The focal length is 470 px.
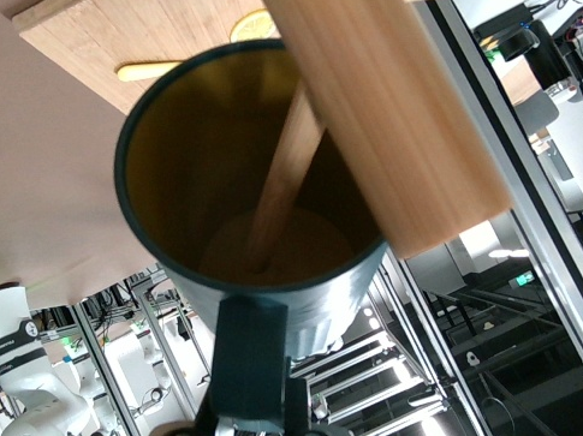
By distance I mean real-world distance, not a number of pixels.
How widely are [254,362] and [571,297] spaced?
0.487 meters

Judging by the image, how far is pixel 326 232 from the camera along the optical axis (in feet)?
0.630

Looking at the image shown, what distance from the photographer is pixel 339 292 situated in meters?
0.118

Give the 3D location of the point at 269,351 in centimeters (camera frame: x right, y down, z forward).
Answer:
(-0.5, 3.1, 10.7)

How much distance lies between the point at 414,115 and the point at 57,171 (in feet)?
2.214

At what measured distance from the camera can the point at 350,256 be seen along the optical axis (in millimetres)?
189

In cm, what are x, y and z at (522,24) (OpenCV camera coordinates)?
(49.1, -41.1, 101.2)

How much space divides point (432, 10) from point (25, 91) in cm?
43.0

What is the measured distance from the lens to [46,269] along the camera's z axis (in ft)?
3.662

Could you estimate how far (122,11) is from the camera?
40.6 cm

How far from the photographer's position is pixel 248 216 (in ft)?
0.642

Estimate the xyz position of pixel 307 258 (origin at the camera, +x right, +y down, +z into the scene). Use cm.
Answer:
(0.6, 1.6, 18.6)

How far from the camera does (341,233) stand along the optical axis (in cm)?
19.2

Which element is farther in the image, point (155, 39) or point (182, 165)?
point (155, 39)

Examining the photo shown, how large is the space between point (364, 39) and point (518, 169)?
46.8cm

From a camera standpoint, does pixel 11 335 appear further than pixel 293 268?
Yes

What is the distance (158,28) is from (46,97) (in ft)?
0.478

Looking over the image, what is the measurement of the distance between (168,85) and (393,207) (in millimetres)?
83

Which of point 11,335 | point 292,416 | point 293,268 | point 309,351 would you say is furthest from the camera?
point 11,335

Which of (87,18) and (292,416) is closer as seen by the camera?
(292,416)

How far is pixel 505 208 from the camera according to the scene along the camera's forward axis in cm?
8.2

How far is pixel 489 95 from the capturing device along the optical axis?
1.649 feet

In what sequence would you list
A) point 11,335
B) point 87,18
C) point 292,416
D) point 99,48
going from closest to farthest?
point 292,416
point 87,18
point 99,48
point 11,335
